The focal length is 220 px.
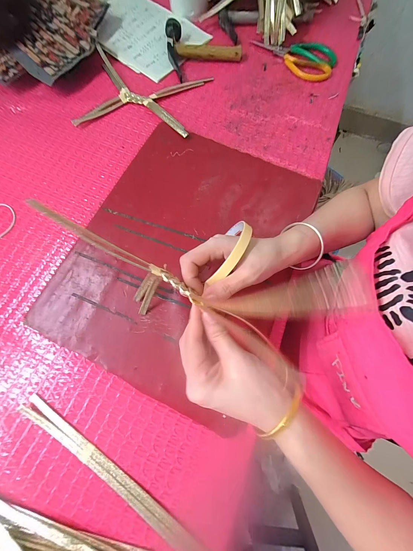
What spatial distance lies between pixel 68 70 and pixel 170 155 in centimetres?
28.3

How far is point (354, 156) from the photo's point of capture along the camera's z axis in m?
1.380

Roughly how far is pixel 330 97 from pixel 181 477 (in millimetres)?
694

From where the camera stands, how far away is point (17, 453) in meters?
0.259

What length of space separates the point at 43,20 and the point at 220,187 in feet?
1.676

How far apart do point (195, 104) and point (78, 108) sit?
22.9 cm

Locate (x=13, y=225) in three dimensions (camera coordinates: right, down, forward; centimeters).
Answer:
(-31.1, -8.0, 34.7)

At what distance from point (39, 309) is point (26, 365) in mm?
77

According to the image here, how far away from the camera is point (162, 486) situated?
255mm

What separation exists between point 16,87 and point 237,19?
488 mm

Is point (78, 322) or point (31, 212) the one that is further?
point (31, 212)

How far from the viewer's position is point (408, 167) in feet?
0.738

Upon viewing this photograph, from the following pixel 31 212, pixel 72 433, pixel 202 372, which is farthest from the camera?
pixel 31 212

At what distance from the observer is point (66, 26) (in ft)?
1.416

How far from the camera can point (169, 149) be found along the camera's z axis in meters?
0.372

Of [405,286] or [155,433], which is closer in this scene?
[405,286]

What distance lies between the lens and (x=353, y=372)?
23.0 cm

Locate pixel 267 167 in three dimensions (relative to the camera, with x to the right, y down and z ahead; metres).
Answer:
(0.106, -0.189, 0.376)

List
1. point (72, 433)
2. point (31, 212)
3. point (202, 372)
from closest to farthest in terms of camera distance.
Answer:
point (202, 372), point (72, 433), point (31, 212)

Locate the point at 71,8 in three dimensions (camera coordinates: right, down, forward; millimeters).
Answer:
(-278, -551, 444)

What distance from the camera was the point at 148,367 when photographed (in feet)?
0.896

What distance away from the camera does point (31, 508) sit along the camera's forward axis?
0.798 feet

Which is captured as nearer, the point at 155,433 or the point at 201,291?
the point at 201,291
